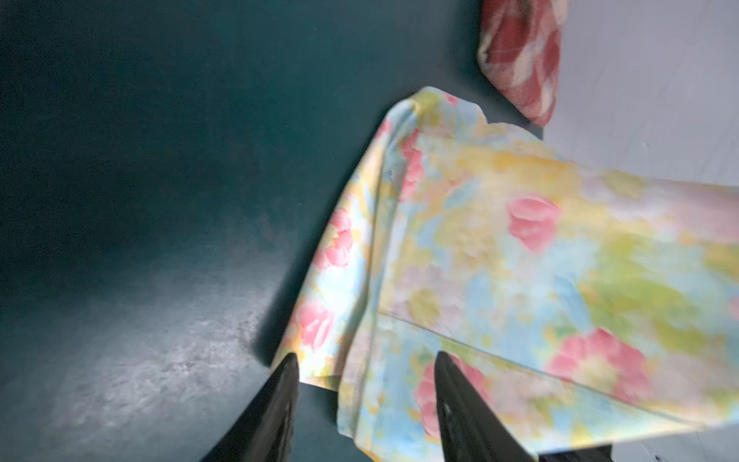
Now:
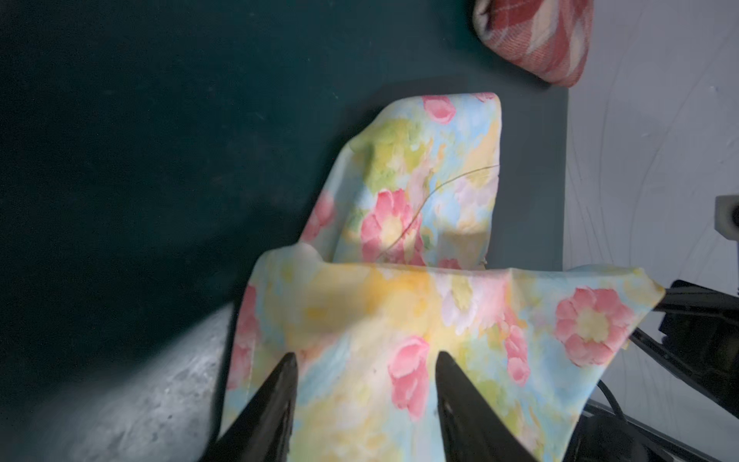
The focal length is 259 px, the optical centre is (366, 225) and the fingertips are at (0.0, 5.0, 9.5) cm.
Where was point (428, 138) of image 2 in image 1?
[444, 110]
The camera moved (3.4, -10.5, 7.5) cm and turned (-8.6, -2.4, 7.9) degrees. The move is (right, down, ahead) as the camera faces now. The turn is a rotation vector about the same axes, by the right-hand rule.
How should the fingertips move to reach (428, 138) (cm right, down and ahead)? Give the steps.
In image 1: (444, 110)
Lens distortion: small, but non-square pixels can throw off triangulation
Estimated depth ~ 14.7 cm
Right of the camera ~ 3.5 cm
Down from the camera ~ -4.6 cm
From the fingertips = (right, down, depth) - fingertips = (3.5, -4.6, 14.7) - (0.0, 5.0, 9.5) = (3.5, -9.6, 5.2) cm
If I closed now, would that point be between the fingertips? no
